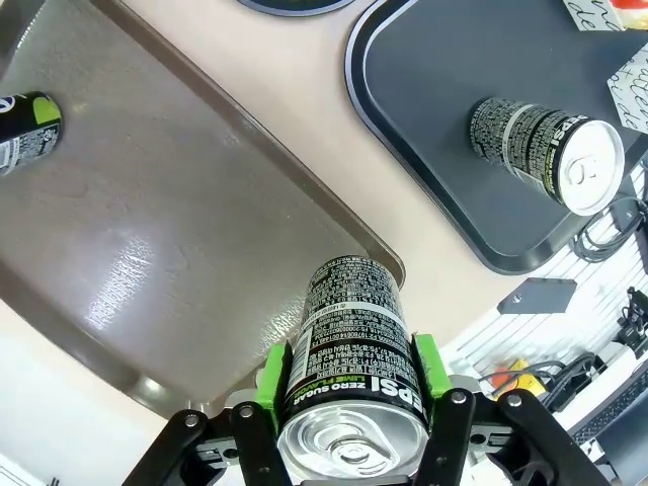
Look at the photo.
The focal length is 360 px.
Looking through the camera, point (x=151, y=229) is about 260 millimeters away.
Looking through the camera, point (x=514, y=46) is about 220 millimeters away.
Looking through the camera, point (x=125, y=119) is about 217 millimeters away.
Looking through the camera, point (x=430, y=42) is about 216 millimeters away.
Looking through the camera, point (x=528, y=263) is about 309 millimeters away.
Looking through the camera, point (x=349, y=363) is about 108 millimeters away.
Point (x=528, y=263) and point (x=430, y=42) are 214 millimeters apart.
